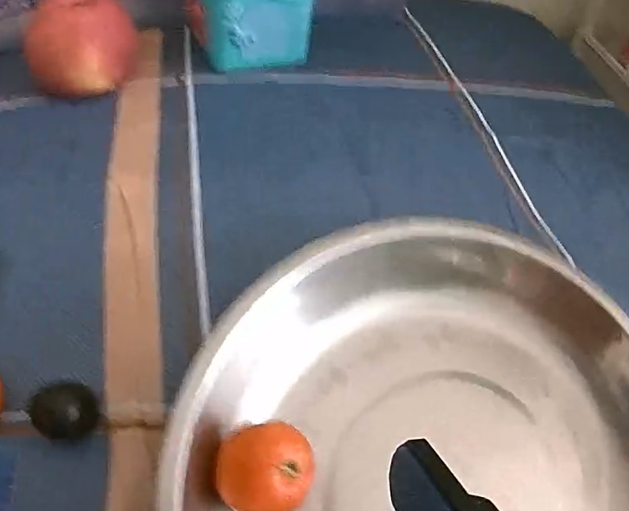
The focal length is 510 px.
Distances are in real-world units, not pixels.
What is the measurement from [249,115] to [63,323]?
16.8 centimetres

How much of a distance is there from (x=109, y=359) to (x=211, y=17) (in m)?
0.23

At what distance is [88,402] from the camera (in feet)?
0.56

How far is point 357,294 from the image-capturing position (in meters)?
0.22

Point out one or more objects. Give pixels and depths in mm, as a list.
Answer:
- teal box (251, 6): 293 mm

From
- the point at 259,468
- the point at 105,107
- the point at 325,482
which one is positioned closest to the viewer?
the point at 259,468

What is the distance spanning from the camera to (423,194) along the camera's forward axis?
0.28m

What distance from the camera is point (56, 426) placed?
16.2 cm

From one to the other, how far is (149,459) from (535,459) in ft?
0.56

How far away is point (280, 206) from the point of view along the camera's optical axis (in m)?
0.26

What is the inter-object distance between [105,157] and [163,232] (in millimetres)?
67

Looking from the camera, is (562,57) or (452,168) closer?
(452,168)

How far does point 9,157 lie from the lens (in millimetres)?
259

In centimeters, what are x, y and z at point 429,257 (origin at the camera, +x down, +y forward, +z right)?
(0.0, 22.7, 5.3)

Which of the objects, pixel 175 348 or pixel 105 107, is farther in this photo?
pixel 105 107

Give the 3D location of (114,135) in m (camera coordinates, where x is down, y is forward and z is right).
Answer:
(-0.073, 0.275, -0.115)

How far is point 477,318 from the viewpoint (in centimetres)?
23.4

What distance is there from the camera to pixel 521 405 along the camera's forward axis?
0.22 m
